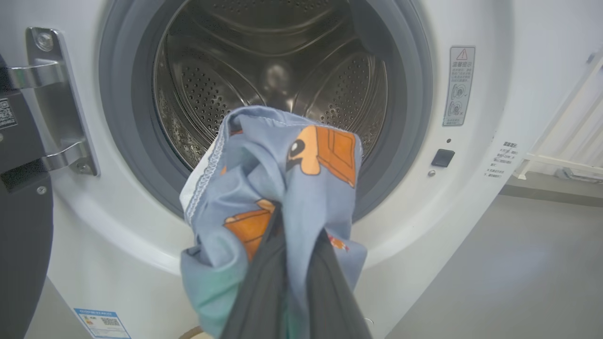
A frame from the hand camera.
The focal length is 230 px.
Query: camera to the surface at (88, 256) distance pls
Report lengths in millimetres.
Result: 278 mm
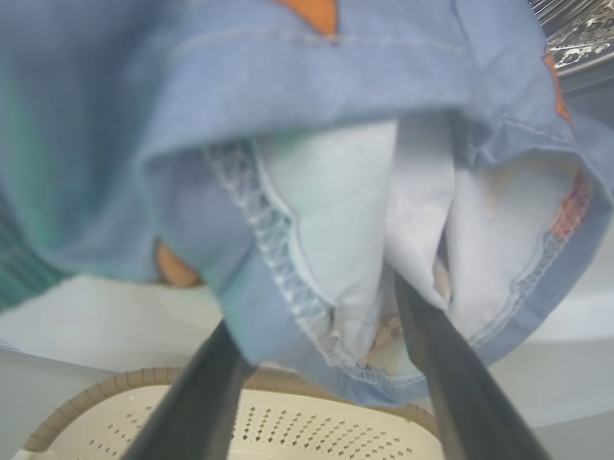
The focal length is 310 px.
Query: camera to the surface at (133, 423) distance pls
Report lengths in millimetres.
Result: 223 mm
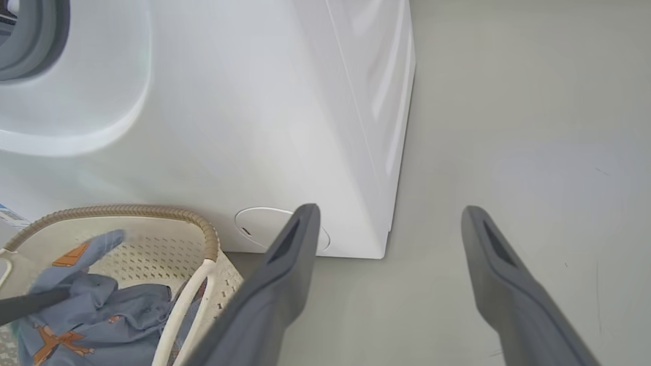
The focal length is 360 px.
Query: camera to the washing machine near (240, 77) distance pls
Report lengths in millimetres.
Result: 228 mm
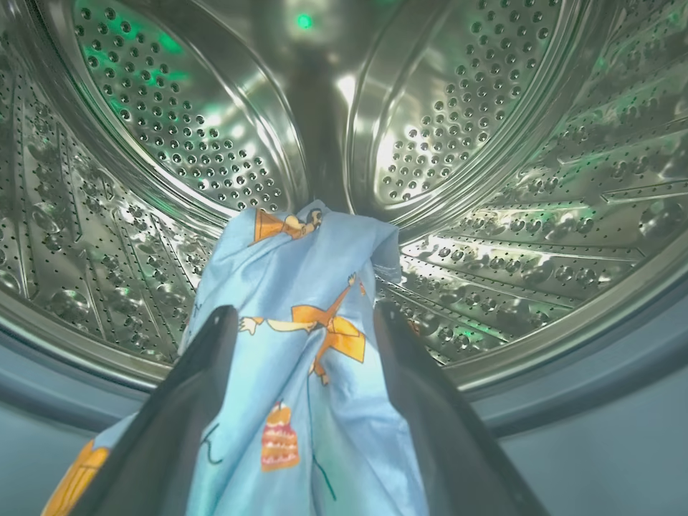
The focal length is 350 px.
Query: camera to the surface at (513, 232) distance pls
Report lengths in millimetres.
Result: 292 mm
